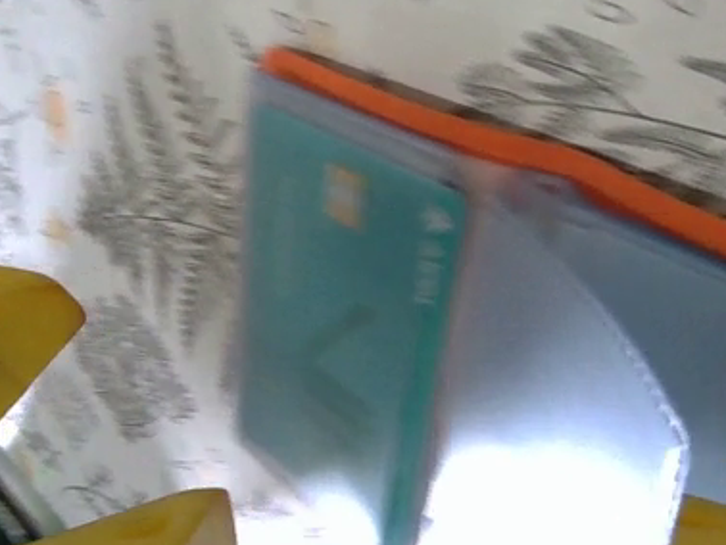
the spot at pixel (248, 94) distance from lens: 16.8 centimeters
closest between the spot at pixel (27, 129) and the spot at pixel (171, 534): the spot at pixel (171, 534)
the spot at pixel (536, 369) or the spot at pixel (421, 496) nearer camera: the spot at pixel (536, 369)
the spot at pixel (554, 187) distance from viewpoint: 11.2 centimeters
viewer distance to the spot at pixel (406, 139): 12.7 centimeters
